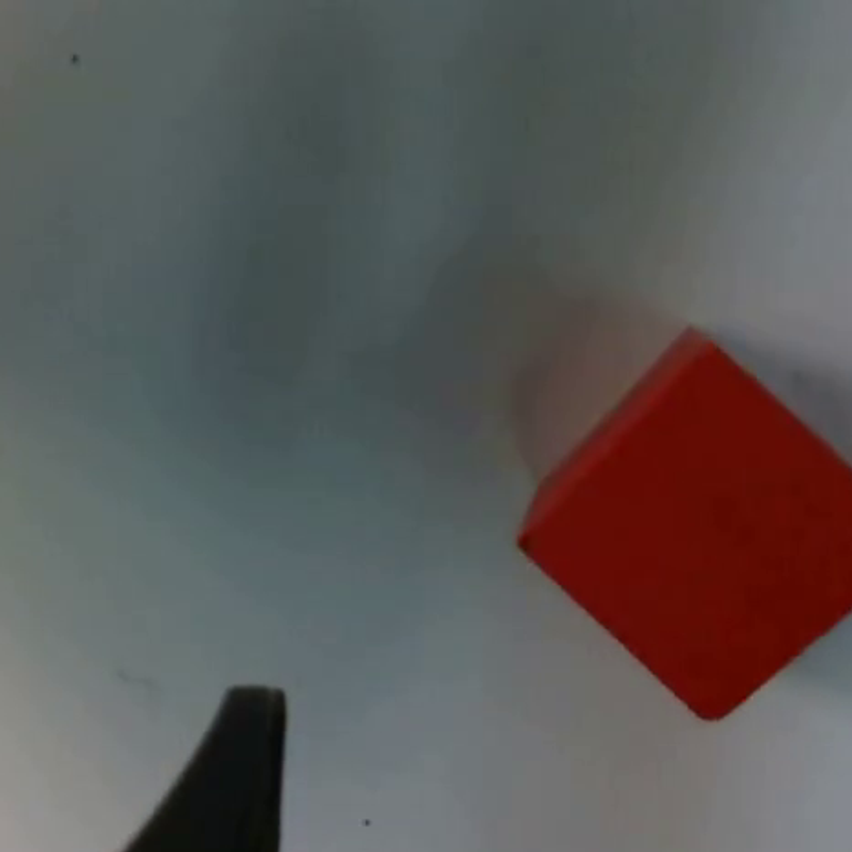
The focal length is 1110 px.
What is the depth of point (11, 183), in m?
0.281
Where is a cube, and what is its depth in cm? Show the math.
Pixel: (708, 523)
Endpoints: (614, 636), (809, 428)
Span in pixels = √((809 - 614)² + (636 - 428)²) = 285 px
Real span ≈ 5.0 cm
Depth = focal length × real span / span in pixels = 1110 × 5.0 / 285 = 19.5 cm
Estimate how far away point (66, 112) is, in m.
0.274
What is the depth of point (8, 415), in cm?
29.3
